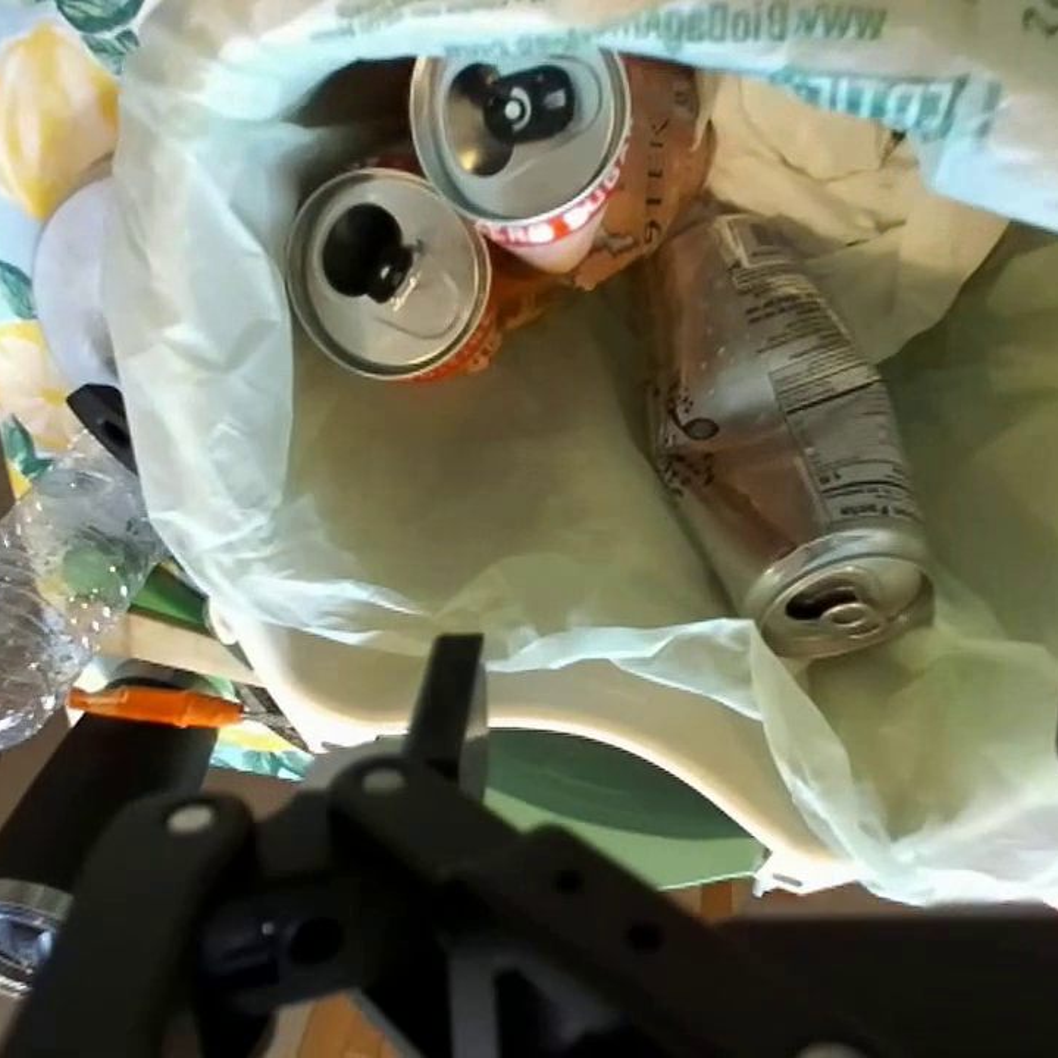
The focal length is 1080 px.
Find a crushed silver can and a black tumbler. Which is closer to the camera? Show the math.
Crushed silver can: at (779, 457), depth ~ 32.1 cm
Black tumbler: at (119, 761), depth ~ 57.5 cm
Compare the depths: 32.1 < 57.5
Answer: crushed silver can
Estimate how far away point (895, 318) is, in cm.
39.6
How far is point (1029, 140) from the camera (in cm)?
19.6
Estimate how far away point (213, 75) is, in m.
0.20
